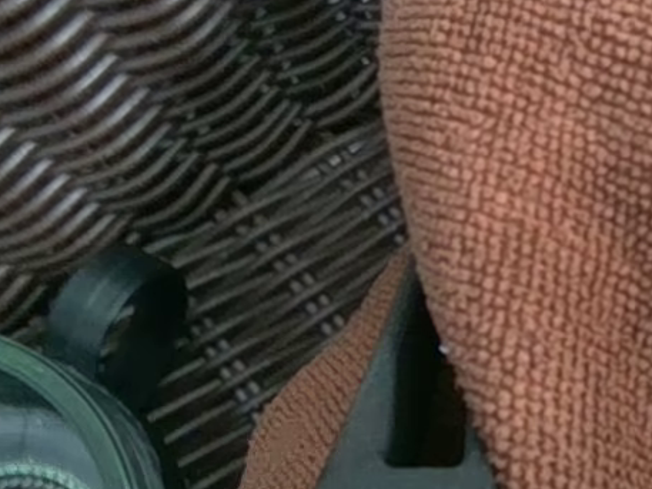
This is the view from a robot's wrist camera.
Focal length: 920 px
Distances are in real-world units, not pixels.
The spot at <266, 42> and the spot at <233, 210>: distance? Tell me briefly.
I get 4.3 centimeters.
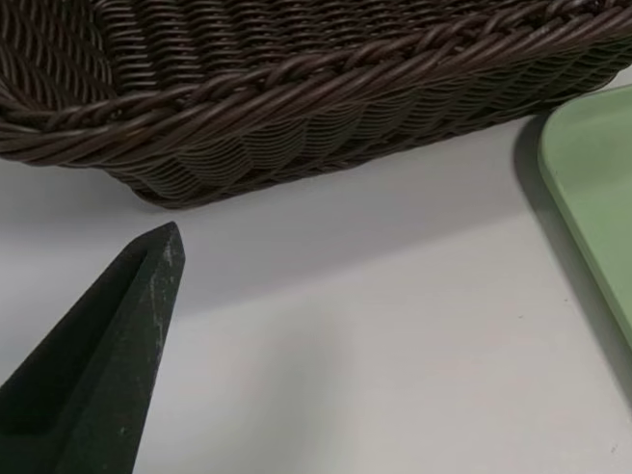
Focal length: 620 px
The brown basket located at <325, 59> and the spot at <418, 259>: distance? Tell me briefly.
I get 10.8 centimeters.
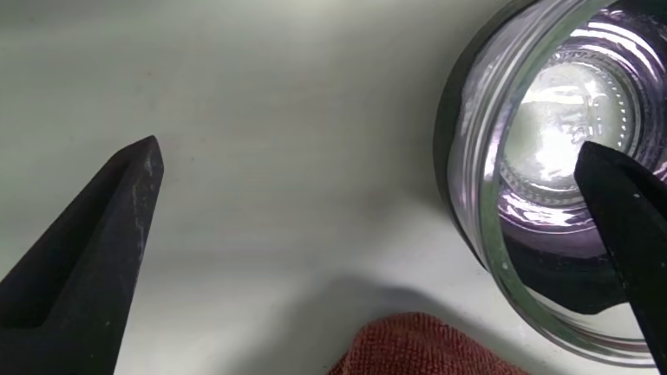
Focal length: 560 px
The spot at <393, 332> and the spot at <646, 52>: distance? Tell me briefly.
I get 9.0 centimeters.
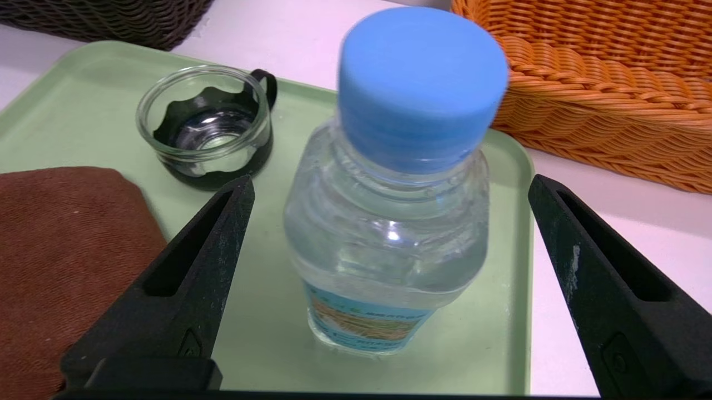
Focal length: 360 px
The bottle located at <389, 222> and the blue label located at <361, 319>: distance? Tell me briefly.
I get 5.2 centimeters.
